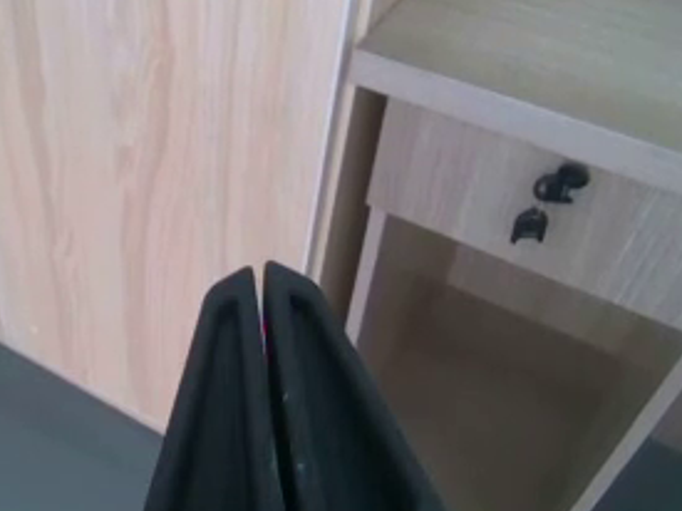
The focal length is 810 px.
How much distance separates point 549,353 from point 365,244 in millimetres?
460

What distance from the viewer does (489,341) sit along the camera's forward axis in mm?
1066

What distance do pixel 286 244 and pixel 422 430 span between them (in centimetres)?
37.4

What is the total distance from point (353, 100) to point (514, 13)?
0.13 m

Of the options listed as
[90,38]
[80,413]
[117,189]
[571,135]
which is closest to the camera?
[571,135]

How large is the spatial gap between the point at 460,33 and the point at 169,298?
1.202 ft

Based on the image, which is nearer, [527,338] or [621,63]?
[621,63]

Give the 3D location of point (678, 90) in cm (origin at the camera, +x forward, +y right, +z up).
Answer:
(58.5, 21.1, 10.3)

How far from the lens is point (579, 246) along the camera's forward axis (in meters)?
0.61

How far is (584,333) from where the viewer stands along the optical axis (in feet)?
3.51

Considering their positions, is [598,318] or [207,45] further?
[598,318]

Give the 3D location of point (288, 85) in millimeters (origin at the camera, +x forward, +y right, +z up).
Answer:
(603, -39, 121)

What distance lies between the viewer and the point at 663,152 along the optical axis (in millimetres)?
540

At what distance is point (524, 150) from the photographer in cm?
58.3

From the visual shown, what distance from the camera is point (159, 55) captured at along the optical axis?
62.8 centimetres

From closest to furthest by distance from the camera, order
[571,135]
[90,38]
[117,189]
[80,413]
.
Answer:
[571,135] → [90,38] → [117,189] → [80,413]

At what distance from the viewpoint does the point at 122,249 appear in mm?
778

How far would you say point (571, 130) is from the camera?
0.55 metres

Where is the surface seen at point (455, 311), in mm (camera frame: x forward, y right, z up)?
(1088, 142, -74)

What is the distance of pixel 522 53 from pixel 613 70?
0.06 metres

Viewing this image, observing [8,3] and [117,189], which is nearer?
[8,3]

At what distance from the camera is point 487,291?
3.561 ft

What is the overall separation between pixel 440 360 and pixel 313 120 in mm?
497
